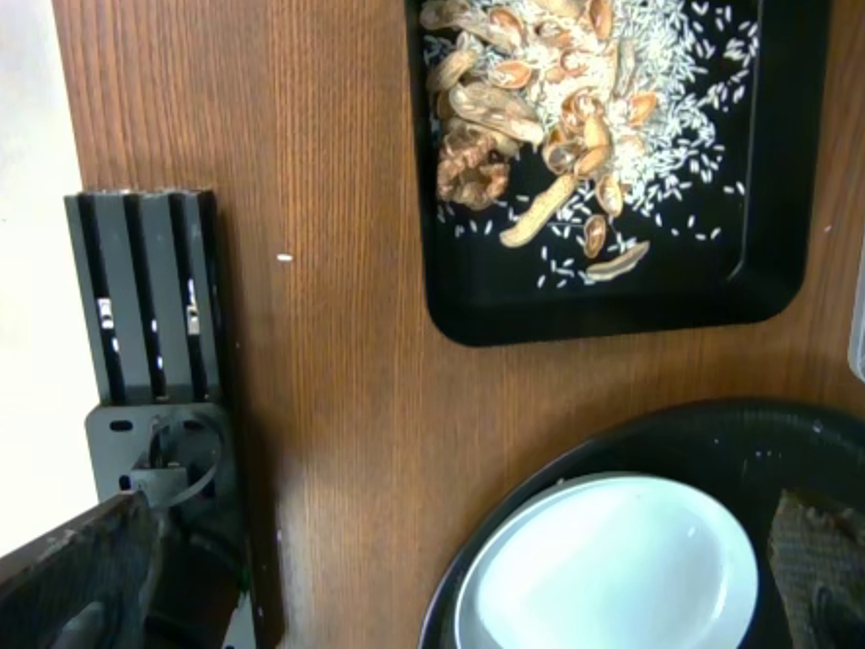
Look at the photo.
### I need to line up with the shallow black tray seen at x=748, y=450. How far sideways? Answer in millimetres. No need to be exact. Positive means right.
167

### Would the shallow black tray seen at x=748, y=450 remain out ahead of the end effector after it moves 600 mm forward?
no

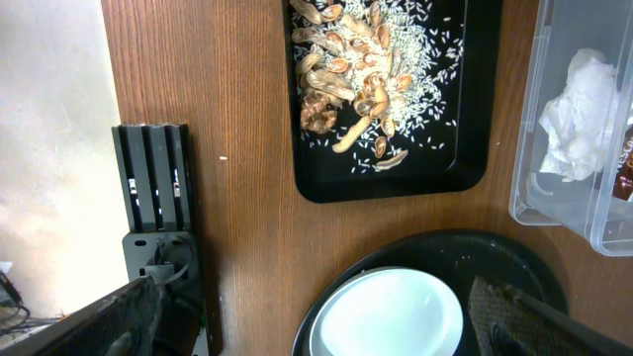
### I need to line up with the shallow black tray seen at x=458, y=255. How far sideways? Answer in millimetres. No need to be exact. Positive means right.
167

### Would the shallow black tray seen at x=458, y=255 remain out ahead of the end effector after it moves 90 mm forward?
yes

